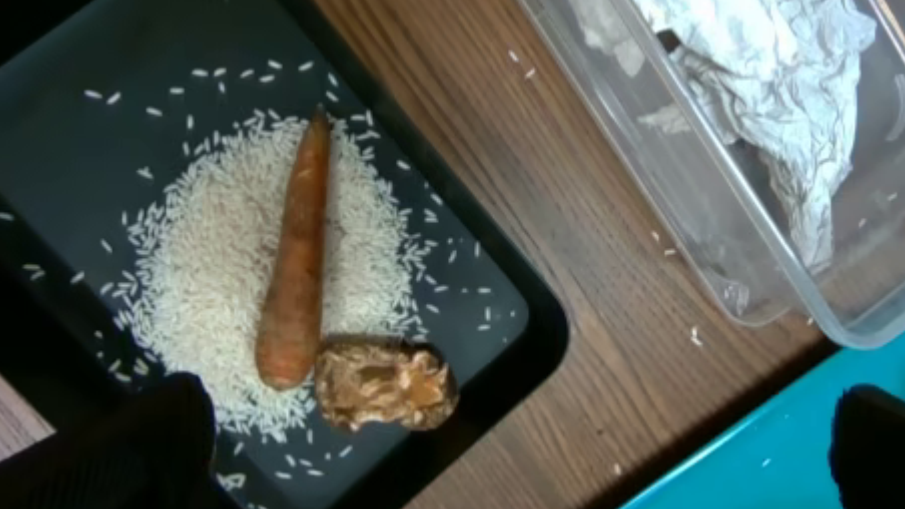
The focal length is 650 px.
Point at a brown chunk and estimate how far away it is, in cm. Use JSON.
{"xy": [385, 385], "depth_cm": 29.7}
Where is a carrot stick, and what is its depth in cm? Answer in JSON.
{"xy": [293, 269], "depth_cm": 28.4}
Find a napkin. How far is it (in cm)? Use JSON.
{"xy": [743, 19], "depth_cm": 29.9}
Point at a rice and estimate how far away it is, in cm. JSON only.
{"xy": [205, 279], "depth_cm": 29.9}
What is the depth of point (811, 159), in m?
0.322
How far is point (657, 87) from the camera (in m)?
0.316
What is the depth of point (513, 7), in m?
0.331
